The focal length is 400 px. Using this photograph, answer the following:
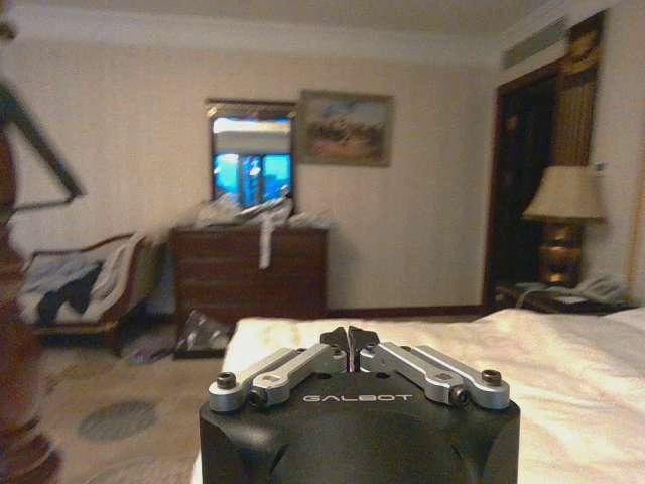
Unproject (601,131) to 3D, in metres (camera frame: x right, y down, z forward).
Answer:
(1.728, -0.722, 2.455)

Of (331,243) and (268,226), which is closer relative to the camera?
(268,226)

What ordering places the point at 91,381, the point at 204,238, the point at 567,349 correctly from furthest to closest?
the point at 204,238 → the point at 91,381 → the point at 567,349

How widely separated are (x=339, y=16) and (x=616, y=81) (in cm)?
198.9

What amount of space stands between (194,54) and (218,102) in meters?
0.433

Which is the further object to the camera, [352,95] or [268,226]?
[352,95]

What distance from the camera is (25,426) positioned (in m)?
0.469

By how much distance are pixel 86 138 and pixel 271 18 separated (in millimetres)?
1802

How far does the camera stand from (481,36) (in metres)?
3.510

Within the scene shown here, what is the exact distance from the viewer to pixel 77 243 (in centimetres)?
332.9

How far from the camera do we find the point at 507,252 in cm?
363.2

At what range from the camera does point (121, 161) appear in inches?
129.50

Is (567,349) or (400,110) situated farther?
(400,110)

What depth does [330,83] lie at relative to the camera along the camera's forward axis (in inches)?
135.21

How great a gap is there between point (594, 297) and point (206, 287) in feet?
8.289

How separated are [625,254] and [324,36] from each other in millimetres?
2762

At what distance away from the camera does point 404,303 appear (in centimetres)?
382.8

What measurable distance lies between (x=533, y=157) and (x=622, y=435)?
2.975m

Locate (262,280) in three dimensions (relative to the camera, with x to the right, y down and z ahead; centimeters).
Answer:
(-47.7, 25.9, 307.3)

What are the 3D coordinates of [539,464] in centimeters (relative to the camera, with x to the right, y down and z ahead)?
(44.6, 45.0, 81.4)

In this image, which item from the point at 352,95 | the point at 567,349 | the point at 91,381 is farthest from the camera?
the point at 352,95

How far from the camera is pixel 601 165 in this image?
2.454 meters

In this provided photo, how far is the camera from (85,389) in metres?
2.315
